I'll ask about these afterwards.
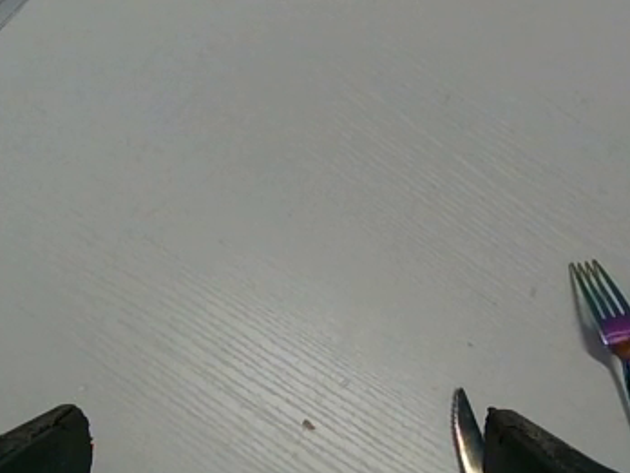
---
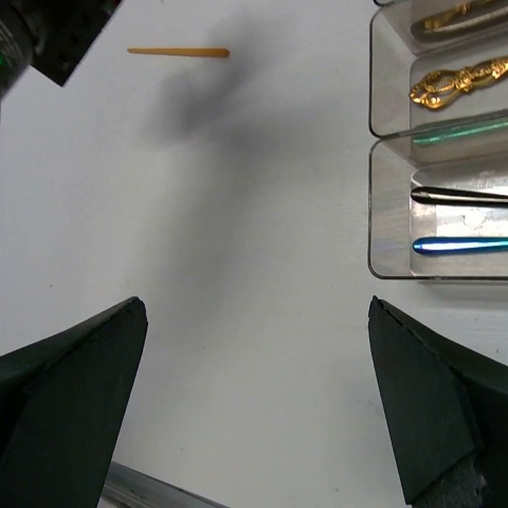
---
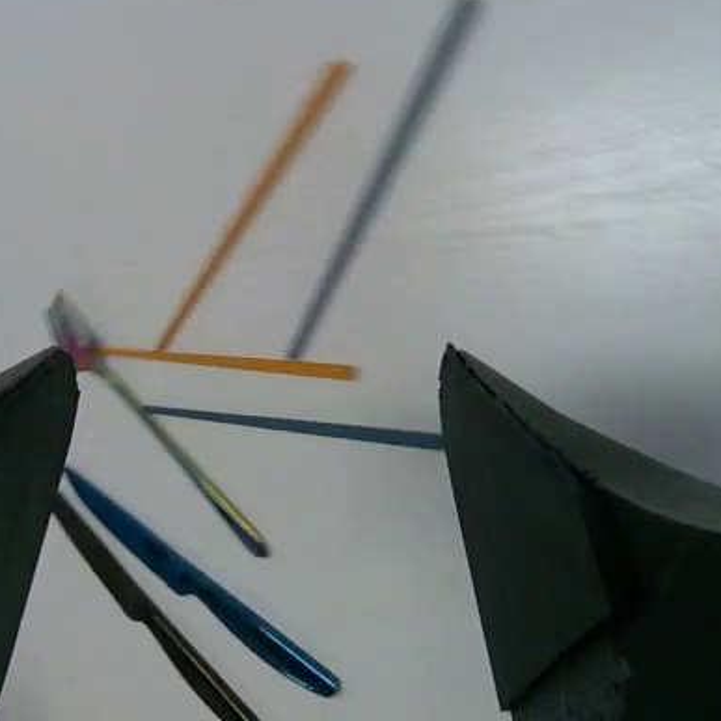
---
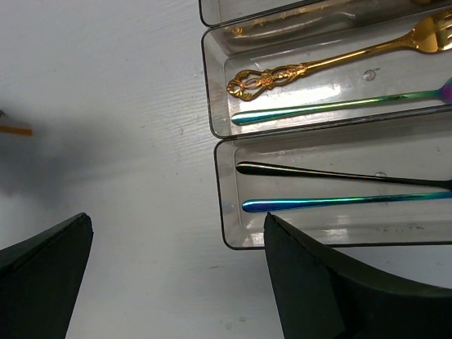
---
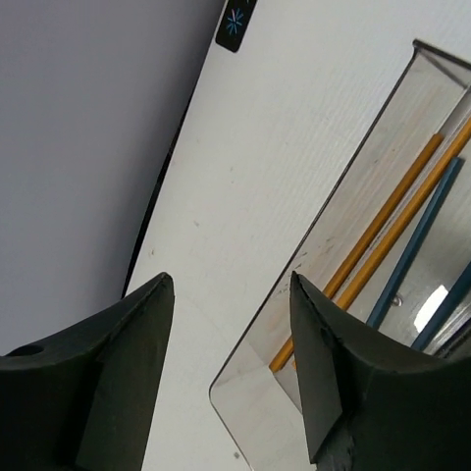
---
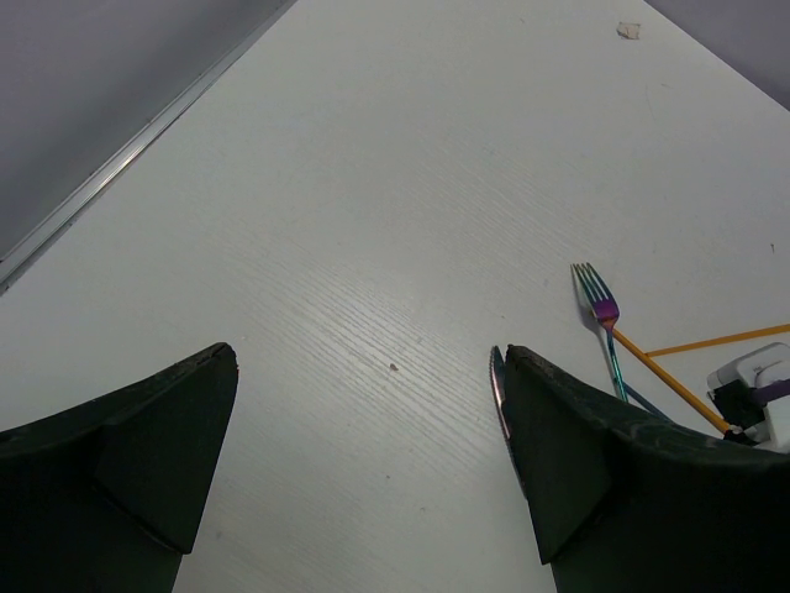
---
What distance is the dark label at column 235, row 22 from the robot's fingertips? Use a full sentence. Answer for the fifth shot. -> The dark label at column 235, row 22 is located 0.244 meters from the end effector's fingertips.
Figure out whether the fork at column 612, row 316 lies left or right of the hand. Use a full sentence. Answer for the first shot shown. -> Relative to the gripper, the fork at column 612, row 316 is on the right.
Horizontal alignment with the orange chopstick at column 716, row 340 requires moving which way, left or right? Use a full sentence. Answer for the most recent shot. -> For alignment with the orange chopstick at column 716, row 340, the direction of travel is right.
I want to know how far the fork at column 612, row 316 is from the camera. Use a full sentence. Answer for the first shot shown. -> The picture puts the fork at column 612, row 316 at a depth of 0.401 meters.
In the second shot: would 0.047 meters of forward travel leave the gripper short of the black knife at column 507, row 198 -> Yes.
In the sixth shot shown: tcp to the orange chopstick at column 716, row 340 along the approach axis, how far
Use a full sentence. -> The remaining forward travel before the fingers are even with the orange chopstick at column 716, row 340 is 0.167 meters.
